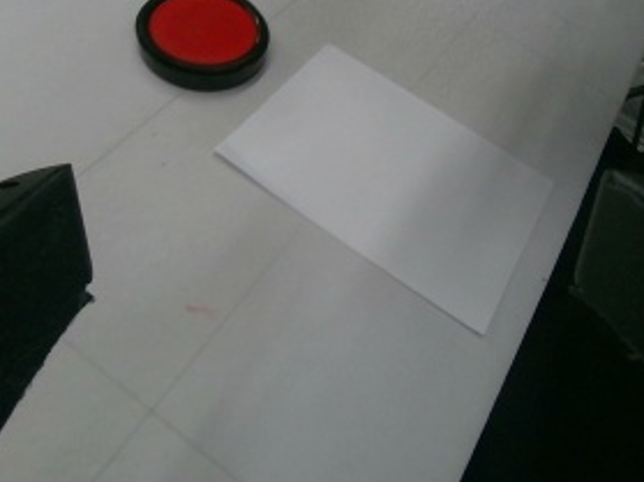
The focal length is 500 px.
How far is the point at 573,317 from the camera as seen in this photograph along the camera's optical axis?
23.9 centimetres

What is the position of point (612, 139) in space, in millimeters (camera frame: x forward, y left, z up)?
(306, -174, 61)

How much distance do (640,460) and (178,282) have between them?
0.20 meters

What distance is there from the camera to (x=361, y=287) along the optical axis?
221mm

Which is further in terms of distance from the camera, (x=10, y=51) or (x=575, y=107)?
(x=575, y=107)

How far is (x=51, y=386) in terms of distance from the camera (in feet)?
0.58

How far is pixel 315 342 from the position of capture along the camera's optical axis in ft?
0.67

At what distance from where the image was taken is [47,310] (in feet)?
0.24

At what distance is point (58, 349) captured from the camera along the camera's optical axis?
0.600ft

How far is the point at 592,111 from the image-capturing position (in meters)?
0.31

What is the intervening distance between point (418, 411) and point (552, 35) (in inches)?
10.62

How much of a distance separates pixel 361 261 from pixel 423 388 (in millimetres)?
60

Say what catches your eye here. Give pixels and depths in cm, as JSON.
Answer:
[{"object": "paper", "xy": [388, 181], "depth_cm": 25.1}]

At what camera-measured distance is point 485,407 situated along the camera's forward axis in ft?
0.68

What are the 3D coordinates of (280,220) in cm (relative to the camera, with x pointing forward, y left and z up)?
(22.8, 1.9, 1.0)

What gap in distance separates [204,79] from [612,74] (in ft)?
0.86

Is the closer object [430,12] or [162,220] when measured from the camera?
[162,220]

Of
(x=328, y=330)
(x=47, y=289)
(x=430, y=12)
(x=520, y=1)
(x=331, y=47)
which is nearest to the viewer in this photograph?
(x=47, y=289)
